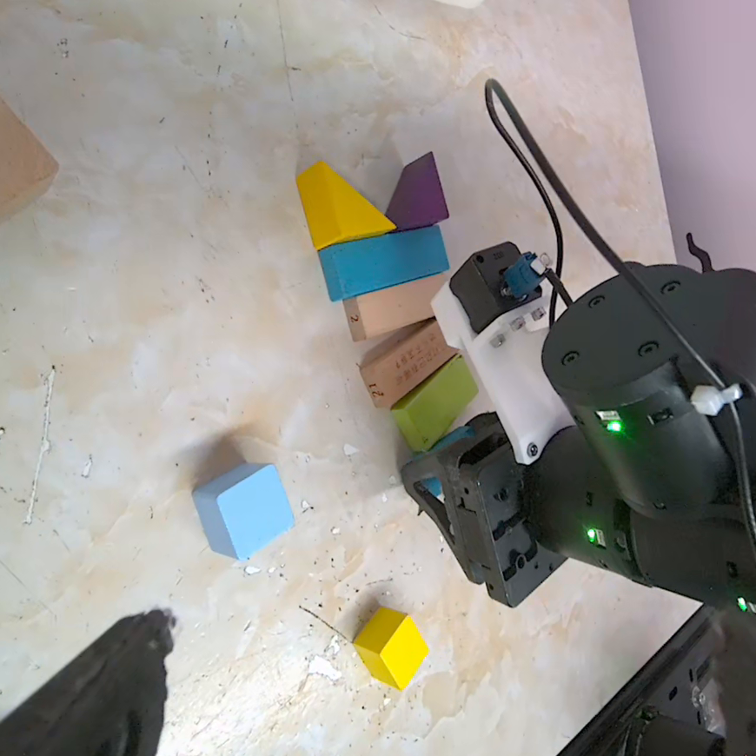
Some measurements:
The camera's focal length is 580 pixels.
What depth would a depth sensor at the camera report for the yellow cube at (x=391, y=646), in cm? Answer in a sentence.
The range from the camera to the yellow cube at (x=391, y=646) is 30.7 cm.

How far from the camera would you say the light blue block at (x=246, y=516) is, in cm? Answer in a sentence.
The picture puts the light blue block at (x=246, y=516) at a depth of 25.9 cm.

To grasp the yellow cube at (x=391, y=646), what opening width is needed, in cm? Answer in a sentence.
The width of the yellow cube at (x=391, y=646) is 3.6 cm.

